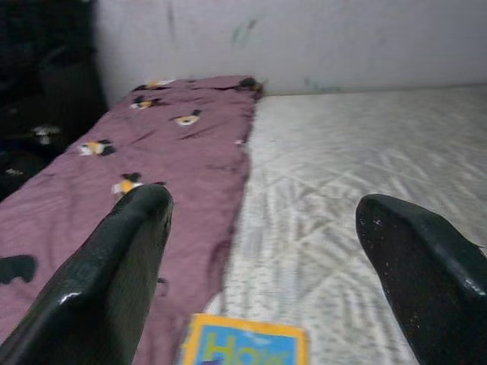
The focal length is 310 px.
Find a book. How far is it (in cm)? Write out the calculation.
Location: (217, 340)
Opposite edges: (186, 339), (306, 339)
Size in the image = 306 − 186 = 120 px
Physical size ≈ 16.5 cm
Depth = focal length × physical size ÷ size in the image = 310 × 16.5 ÷ 120 = 42.6 cm
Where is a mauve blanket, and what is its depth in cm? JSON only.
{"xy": [176, 133], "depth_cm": 104.6}
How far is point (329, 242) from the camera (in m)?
0.590
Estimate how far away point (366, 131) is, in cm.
101.4
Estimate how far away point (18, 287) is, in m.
0.527
